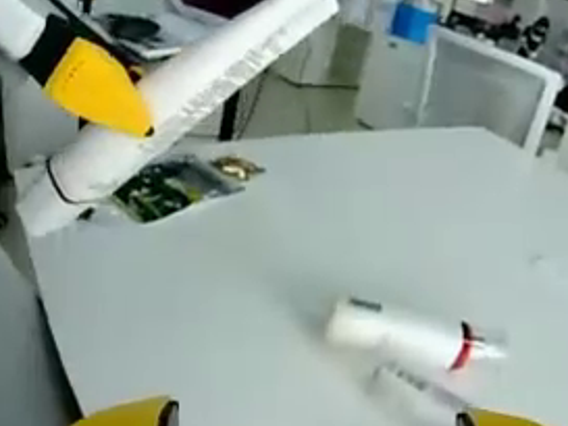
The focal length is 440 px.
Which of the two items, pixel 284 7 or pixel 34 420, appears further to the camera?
pixel 34 420

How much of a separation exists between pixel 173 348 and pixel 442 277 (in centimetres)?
30.9

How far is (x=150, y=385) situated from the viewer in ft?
0.952

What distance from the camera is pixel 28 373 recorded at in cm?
26.8

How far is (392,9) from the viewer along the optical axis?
9.977 feet

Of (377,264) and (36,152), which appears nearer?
(377,264)

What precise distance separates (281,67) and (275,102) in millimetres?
805

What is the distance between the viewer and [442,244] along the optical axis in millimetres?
546

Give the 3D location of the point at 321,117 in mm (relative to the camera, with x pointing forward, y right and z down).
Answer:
(3254, 279, -719)

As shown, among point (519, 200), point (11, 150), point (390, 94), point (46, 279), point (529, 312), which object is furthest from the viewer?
point (390, 94)

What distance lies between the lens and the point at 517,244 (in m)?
0.590

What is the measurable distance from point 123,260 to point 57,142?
1.587m

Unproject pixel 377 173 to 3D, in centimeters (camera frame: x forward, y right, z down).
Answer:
(69.6, 15.0, -6.3)

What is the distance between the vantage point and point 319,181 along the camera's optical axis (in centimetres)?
63.0

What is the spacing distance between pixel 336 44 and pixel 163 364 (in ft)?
12.704

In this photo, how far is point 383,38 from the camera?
2.972 metres

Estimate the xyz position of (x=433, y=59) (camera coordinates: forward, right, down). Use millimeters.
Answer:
(1252, 461, -478)

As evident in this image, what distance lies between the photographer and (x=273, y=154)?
675 mm

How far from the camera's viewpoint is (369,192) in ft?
2.072

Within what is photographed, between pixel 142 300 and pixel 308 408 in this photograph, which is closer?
pixel 308 408

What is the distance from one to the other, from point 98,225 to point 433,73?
116.8cm

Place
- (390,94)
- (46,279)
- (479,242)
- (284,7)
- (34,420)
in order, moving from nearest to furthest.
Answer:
1. (284,7)
2. (34,420)
3. (46,279)
4. (479,242)
5. (390,94)

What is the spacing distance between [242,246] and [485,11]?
5418 mm
